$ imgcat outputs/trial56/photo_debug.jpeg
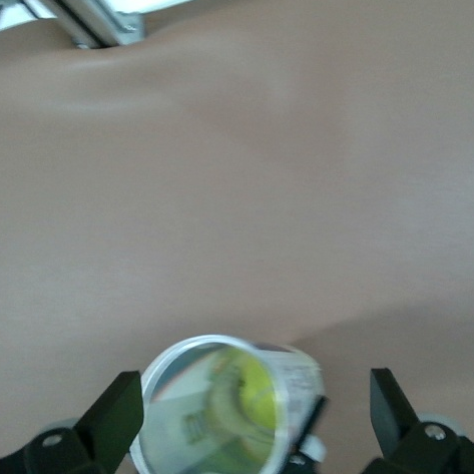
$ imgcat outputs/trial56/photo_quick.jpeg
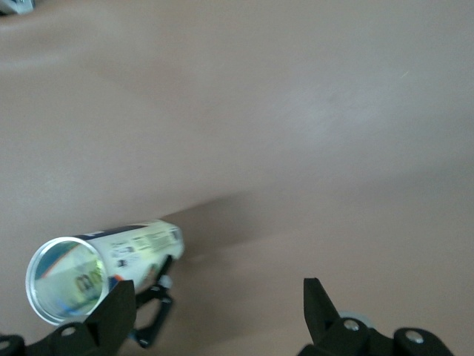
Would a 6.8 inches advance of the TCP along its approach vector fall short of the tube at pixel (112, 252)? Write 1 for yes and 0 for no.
0
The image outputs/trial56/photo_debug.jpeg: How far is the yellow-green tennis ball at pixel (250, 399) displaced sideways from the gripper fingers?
Measured left/right from the fingertips, the yellow-green tennis ball at pixel (250, 399) sits 0.4 inches left.
